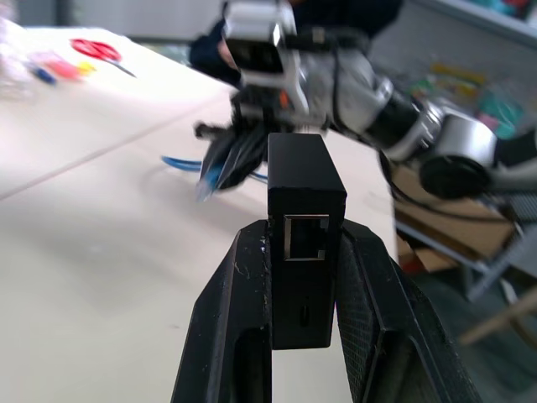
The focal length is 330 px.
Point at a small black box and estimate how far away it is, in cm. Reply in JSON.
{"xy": [306, 189], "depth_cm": 8.1}
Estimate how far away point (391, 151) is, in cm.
31.6
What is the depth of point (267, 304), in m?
0.063
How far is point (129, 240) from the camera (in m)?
0.291
